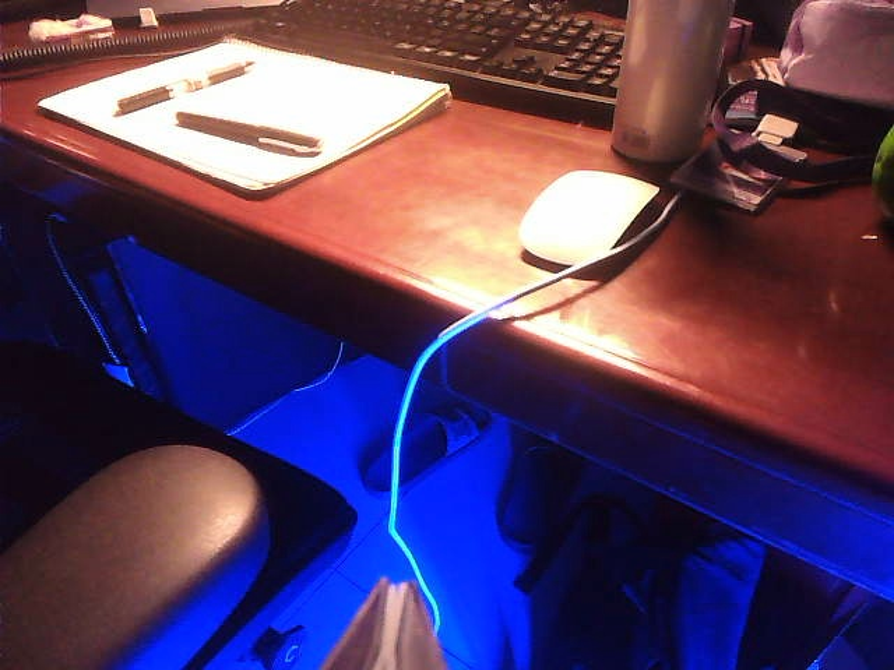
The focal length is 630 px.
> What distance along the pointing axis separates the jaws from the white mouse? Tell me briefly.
30.4 cm or so.
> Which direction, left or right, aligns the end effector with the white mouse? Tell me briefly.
The white mouse? right.
